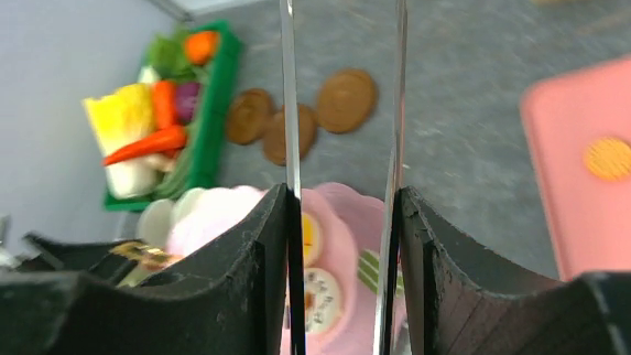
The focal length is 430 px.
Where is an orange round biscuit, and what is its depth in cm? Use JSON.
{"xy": [610, 159], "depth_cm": 46.4}
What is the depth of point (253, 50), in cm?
85.3
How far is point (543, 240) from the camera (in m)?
0.479
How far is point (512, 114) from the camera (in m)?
0.549
